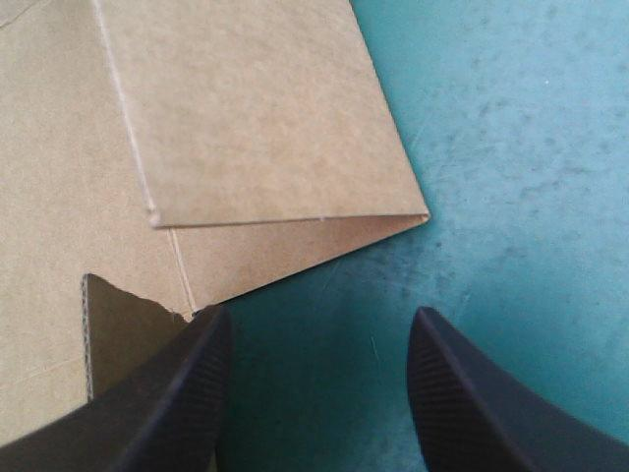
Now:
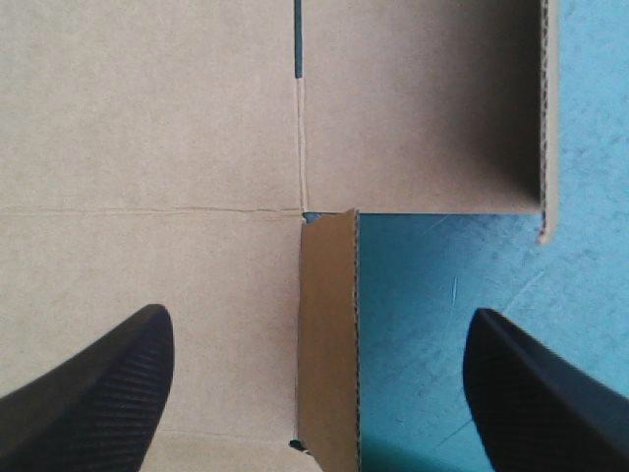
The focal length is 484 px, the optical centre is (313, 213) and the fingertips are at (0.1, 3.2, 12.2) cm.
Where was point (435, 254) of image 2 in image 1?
[342, 312]
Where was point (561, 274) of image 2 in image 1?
[491, 290]
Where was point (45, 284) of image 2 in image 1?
out of view
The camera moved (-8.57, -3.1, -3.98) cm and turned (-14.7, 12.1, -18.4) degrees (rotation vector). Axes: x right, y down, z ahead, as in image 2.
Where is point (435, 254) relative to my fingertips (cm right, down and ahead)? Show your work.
Same point in image 1: (342, 312)
Lens distortion: small
Without the rotation = (342, 312) rotated by (14.7, -12.1, 18.4) degrees = (228, 176)
Disparity in x = 228 - 435 = -207 px
Pixels from centre = 228 - 313 = -85 px
Depth = (focal length × move right - pixels from centre × move ahead) / disparity = (484 × (-8.57) - (-85) × (-3.98)) / (-207) = (-4147.88 - 338.3) / (-207) = -4486.18 / (-207) = 21.7 cm
Right of the camera = (x - centre x) × depth / focal length = (435 - 313) × 21.7 / 484 = 5.5 cm
Down from the camera = (y - centre y) × depth / focal length = (254 - 213) × 21.7 / 484 = 1.8 cm
From the fingertips = (right, down, depth) - fingertips = (5.5, 1.8, 21.7) - (0.1, 3.2, 12.2) = (5.4, -1.4, 9.5) cm
Would the fingertips close on that exact spot? no
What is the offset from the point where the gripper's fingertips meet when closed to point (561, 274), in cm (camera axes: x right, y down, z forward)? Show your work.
Same point in image 1: (491, 290)
Lens distortion: small
Without the rotation = (491, 290) rotated by (14.7, -12.1, 18.4) degrees = (369, 199)
Disparity in x = 369 - 561 = -192 px
Pixels from centre = 369 - 313 = 56 px
Depth = (focal length × move right - pixels from centre × move ahead) / disparity = (484 × (-8.57) - 56 × (-3.98)) / (-192) = (-4147.88 - (-222.88)) / (-192) = -3925 / (-192) = 20.4 cm
Right of the camera = (x - centre x) × depth / focal length = (561 - 313) × 20.4 / 484 = 10.5 cm
Down from the camera = (y - centre y) × depth / focal length = (274 - 213) × 20.4 / 484 = 2.6 cm
From the fingertips = (right, down, depth) - fingertips = (10.5, 2.6, 20.4) - (0.1, 3.2, 12.2) = (10.4, -0.6, 8.2) cm
Would the fingertips close on that exact spot? no
